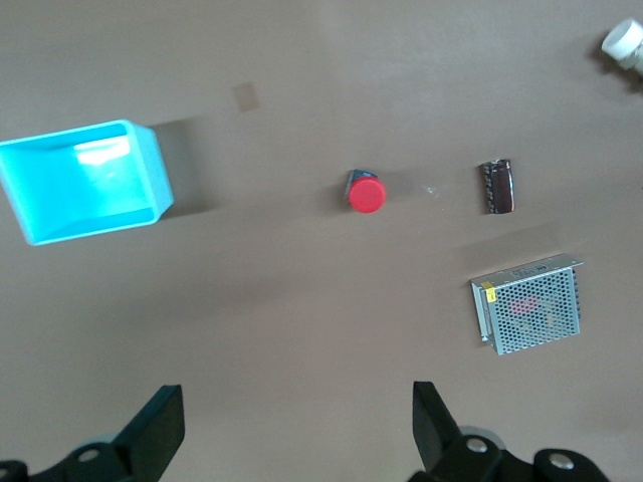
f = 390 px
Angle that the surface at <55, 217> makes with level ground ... 84°
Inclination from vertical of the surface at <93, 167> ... 89°
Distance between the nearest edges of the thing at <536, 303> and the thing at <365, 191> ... 18 centimetres
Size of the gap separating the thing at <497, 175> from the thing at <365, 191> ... 13 centimetres
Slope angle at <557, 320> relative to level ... 1°
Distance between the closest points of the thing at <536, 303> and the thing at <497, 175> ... 8 centimetres
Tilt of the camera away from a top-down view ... 16°
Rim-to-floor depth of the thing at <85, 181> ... 7 centimetres
